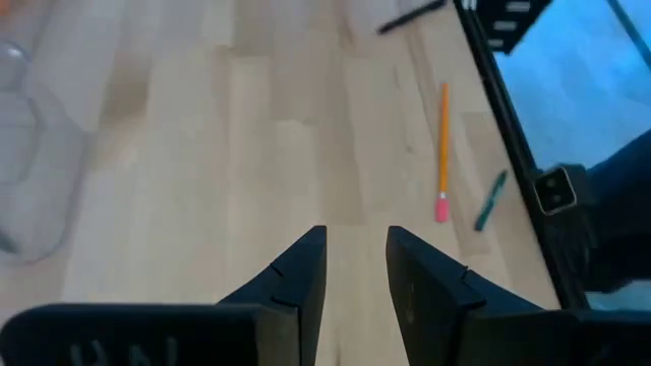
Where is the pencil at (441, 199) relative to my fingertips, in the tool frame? 4.5 in to the right / 3.2 in down / 9.4 in forward
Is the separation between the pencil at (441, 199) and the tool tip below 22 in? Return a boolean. True
